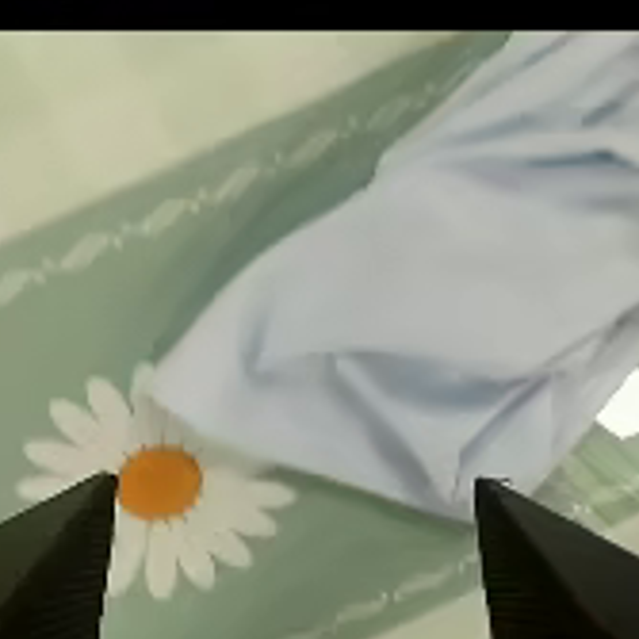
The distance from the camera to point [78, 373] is 38 centimetres.
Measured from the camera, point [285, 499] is 42 centimetres away.
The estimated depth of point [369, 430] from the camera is 42 centimetres.
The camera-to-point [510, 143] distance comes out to 40 centimetres.
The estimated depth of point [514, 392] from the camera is 43 centimetres.
